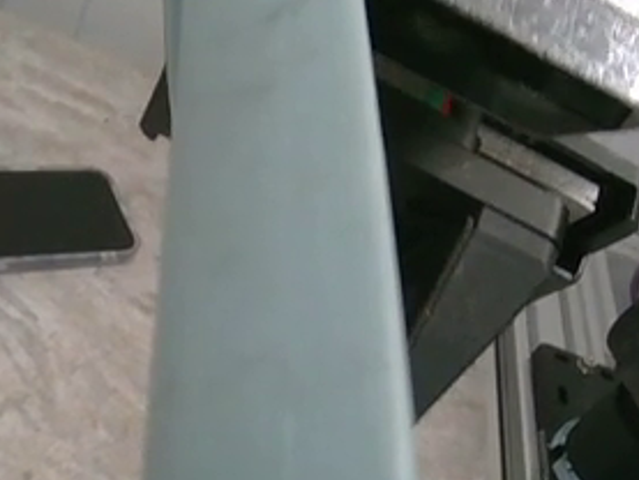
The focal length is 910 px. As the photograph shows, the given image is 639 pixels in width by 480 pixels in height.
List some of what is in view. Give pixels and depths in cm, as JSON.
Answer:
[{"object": "phone case", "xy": [277, 310], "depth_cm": 5.3}]

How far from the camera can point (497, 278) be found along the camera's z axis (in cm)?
17.6

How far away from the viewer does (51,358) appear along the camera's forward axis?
45.5cm

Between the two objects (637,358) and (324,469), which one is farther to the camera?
(637,358)

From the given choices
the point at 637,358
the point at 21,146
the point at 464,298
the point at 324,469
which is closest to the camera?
the point at 324,469

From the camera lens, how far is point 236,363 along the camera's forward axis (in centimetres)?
5.1

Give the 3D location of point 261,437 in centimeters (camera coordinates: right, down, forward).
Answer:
(-0.3, 1.1, 4.8)

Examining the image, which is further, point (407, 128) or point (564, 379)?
point (564, 379)

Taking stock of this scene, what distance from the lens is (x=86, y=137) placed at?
23.45 inches

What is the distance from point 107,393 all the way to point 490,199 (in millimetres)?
322

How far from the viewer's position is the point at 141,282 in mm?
521

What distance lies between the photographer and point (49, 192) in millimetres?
527

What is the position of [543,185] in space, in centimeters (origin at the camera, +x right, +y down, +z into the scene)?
(4.5, -1.1, 18.7)

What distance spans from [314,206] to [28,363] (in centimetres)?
42.2

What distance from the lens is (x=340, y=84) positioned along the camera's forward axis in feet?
0.208

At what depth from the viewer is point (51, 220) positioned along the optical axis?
0.512 meters

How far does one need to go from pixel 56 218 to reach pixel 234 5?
0.471 meters
